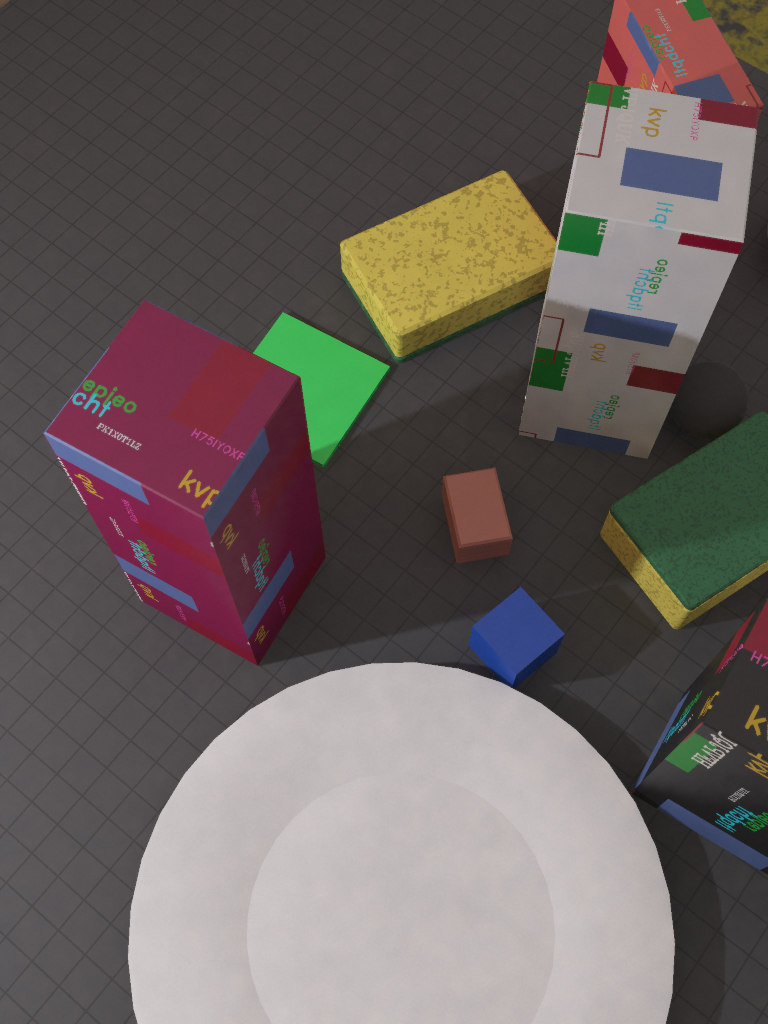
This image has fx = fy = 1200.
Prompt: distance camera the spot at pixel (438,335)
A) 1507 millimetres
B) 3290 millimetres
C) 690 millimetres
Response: C

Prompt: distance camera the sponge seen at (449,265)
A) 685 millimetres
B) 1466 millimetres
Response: A

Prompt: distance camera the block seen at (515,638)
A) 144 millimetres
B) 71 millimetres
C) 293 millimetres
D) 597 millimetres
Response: D

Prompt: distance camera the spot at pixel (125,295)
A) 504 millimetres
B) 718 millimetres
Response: B

